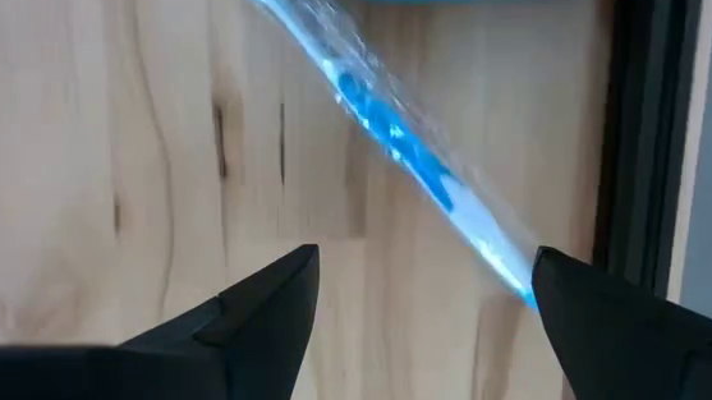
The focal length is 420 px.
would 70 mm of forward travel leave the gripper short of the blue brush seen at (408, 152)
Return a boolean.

false

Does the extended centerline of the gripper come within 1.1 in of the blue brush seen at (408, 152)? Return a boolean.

true

